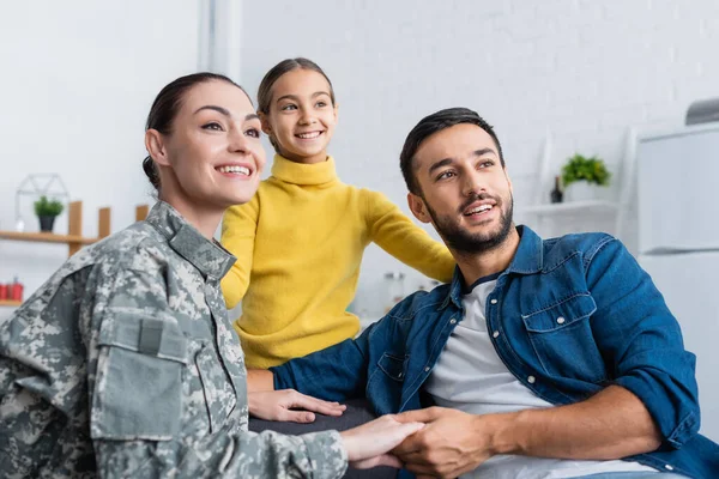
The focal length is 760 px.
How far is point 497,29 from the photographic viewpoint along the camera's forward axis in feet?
13.5

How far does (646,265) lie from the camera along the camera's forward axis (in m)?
2.98

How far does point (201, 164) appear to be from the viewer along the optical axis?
4.36 ft

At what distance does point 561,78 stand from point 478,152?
2352 mm

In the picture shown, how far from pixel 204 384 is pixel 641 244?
238cm

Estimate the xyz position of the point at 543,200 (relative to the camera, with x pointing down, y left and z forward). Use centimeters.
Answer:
(-20, -94, 385)

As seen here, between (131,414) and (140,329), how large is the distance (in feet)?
0.38

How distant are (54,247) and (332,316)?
342 centimetres

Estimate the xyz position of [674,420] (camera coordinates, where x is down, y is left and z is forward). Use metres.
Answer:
(0.31, -0.53, 1.29)

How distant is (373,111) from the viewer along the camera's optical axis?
470 centimetres

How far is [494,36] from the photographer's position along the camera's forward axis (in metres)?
4.12

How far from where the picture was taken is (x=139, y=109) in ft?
16.8

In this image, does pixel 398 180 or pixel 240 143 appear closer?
pixel 240 143

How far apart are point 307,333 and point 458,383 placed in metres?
0.41

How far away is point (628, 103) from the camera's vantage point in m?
3.59

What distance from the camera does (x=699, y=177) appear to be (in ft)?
9.52

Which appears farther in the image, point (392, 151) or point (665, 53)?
point (392, 151)

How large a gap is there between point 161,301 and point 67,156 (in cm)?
408

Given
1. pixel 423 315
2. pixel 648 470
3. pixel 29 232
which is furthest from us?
pixel 29 232

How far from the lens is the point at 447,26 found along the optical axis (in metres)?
4.34

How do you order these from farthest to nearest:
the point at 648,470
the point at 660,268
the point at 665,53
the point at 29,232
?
1. the point at 29,232
2. the point at 665,53
3. the point at 660,268
4. the point at 648,470

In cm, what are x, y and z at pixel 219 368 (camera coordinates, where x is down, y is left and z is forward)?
(20, 22, 119)
